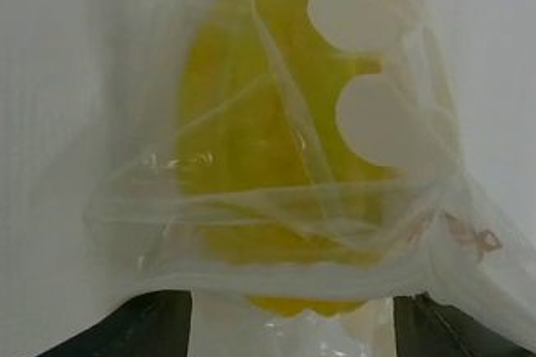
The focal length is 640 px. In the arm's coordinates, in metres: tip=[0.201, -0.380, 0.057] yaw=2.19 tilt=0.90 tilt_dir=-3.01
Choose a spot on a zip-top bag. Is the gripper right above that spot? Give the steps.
Zip-top bag: pixel (474, 255)
Going straight down, the gripper lands at: (288, 289)
Error right in the picture ≈ 0.098 m
Error up in the picture ≈ -0.007 m, ignoring height (the point only appears above the landing spot because of the viewpoint)
Picture right, in the arm's axes = (cos(yaw), sin(yaw)) = (cos(2.19), sin(2.19)) = (-0.580, 0.814)
Picture up, in the arm's axes = (-sin(yaw), cos(yaw)) = (-0.814, -0.580)
Move = error right × picture right + error up × picture up = 0.098 × (-0.580, 0.814) + (-0.007) × (-0.814, -0.580) = (-0.051, 0.084) m
New position = tip + move = (0.201, -0.380) + (-0.051, 0.084) = (0.150, -0.296) m
Length of the move = √((-0.051)² + 0.084²) = 0.098 m
Lined up (within 0.02 m)? 0.098 ≥ 0.02, so no
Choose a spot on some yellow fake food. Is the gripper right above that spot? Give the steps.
Yellow fake food: pixel (227, 140)
Going straight down, the gripper lands at: (288, 289)
Error right in the picture ≈ -0.012 m
Error up in the picture ≈ 0.035 m
Picture right, in the arm's axes = (cos(yaw), sin(yaw)) = (cos(2.19), sin(2.19)) = (-0.580, 0.814)
Picture up, in the arm's axes = (-sin(yaw), cos(yaw)) = (-0.814, -0.580)
Move = error right × picture right + error up × picture up = -0.012 × (-0.580, 0.814) + 0.035 × (-0.814, -0.580) = (-0.022, -0.030) m
New position = tip + move = (0.201, -0.380) + (-0.022, -0.030) = (0.179, -0.410) m
Length of the move = √((-0.022)² + (-0.030)²) = 0.037 m
Lined up (within 0.02 m)? 0.037 ≥ 0.02, so no
